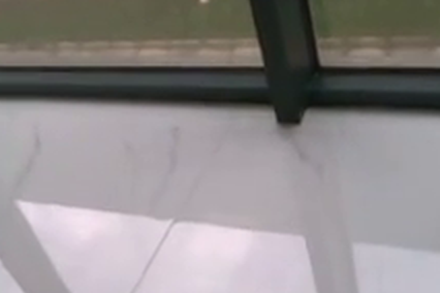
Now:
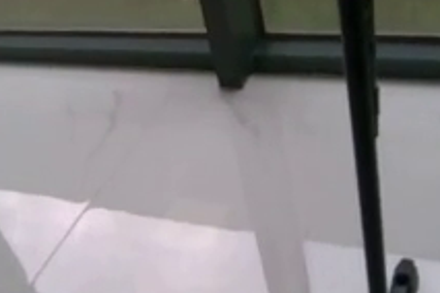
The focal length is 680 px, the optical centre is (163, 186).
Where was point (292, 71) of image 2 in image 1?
[347, 101]
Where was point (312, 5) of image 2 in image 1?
[364, 35]
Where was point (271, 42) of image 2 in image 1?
[326, 75]
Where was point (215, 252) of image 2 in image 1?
out of view
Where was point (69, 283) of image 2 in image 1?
out of view
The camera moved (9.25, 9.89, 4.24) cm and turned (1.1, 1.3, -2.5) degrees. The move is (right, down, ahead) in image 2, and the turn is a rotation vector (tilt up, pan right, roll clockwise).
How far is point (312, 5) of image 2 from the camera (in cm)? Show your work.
In image 1: (364, 35)
Lens distortion: small
With the camera's turn undone = (364, 35) rotated by (-1.1, -1.3, 2.5) degrees = (353, 58)
Shift in y = 58 − 5 = 53 px
Pixels from centre = 58 − 186 = -128 px
Depth = (focal length × move down − pixels from centre × move ahead) / shift = (680 × 9.89 − (-128) × 4.24) / 53 = (6725.2 − (-542.72)) / 53 = 7267.92 / 53 = 137.1 cm
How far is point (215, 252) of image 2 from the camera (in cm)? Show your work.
In image 1: out of view, so can't triangulate
Depth ≈ 100.1 cm
